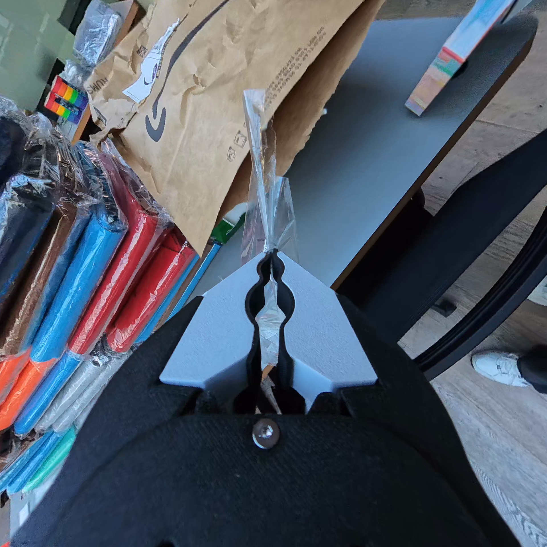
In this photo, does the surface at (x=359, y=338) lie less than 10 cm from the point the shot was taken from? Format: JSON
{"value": true}
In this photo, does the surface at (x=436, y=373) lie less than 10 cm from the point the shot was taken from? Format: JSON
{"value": false}
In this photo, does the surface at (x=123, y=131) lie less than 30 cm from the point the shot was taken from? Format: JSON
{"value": false}
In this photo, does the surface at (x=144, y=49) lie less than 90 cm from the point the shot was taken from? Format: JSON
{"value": true}
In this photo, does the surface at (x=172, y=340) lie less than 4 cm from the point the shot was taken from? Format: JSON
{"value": false}
